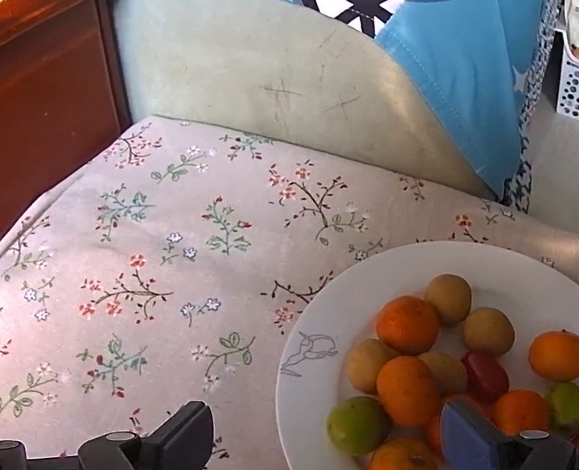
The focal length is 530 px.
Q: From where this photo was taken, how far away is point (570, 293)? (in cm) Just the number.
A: 29.2
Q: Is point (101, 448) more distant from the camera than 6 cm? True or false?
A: True.
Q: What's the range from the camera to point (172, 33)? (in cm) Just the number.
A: 39.9
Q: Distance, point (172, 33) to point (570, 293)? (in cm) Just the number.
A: 34.7
